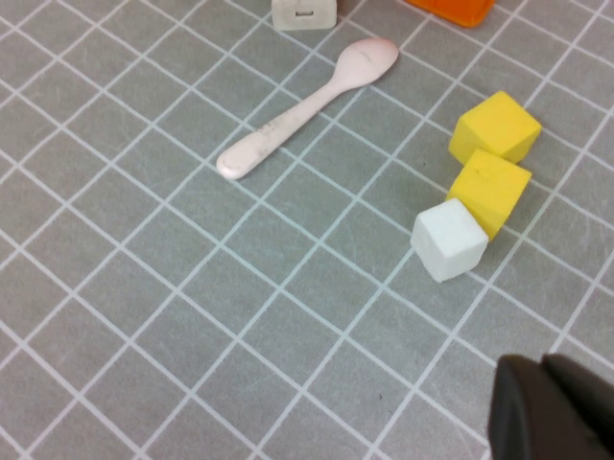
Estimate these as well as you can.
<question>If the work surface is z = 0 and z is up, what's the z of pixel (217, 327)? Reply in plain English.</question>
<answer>Its height is 0.0in.</answer>
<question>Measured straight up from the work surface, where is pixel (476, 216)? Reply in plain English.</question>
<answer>It's 0.9in up.</answer>
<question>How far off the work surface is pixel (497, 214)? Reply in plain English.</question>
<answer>It's 1.2in up.</answer>
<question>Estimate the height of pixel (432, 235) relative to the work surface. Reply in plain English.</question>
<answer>It's 1.5in up.</answer>
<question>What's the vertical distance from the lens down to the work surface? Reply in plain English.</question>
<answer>The camera is at 13.4in.</answer>
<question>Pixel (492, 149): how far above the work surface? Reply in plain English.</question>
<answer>Its height is 1.3in.</answer>
